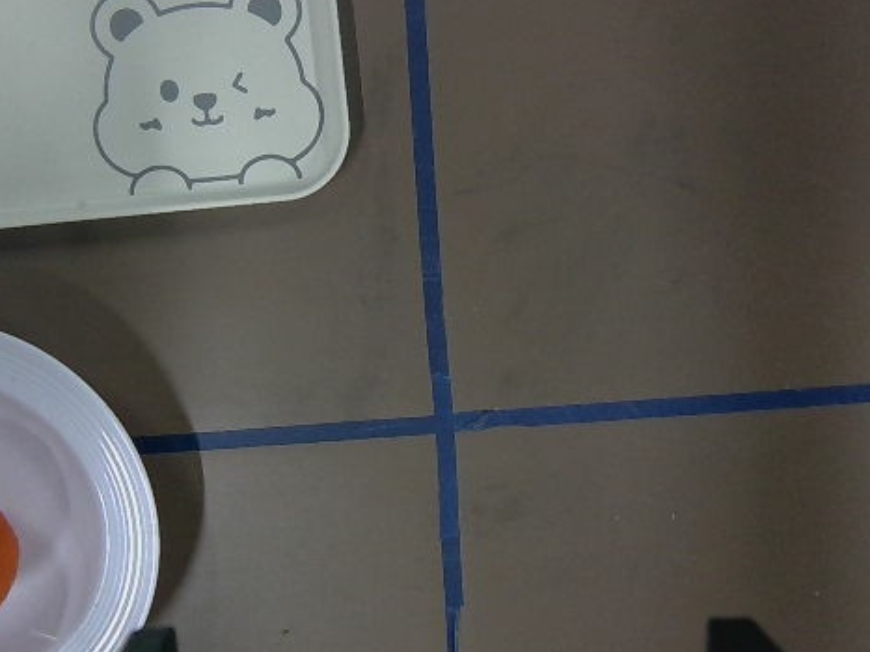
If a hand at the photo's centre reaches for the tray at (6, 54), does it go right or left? Left
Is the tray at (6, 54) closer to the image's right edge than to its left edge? No
